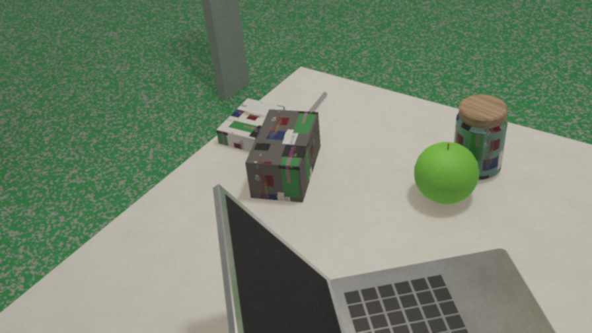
[request] Determine the distance from the box at (244, 124) to the jar at (483, 131). (Unit: centimetres) Answer in JSON.
[reply] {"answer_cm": 34.5}
[request] Is the box at (244, 124) in front of the jar at (483, 131), as seen from the camera? Answer in JSON.
[reply] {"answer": false}
[request] Could you estimate how far the spot at pixel (380, 297) is from the camera in centimetres? Answer in JSON.
[reply] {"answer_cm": 71.3}
[request] Can you tell if the spot at pixel (312, 259) is closer to the camera than the spot at pixel (72, 182)? Answer in JSON.
[reply] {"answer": true}
[request] Need depth of the spot at pixel (321, 293) from the camera. (Unit: centimetres) Answer in JSON.
[reply] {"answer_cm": 68.8}
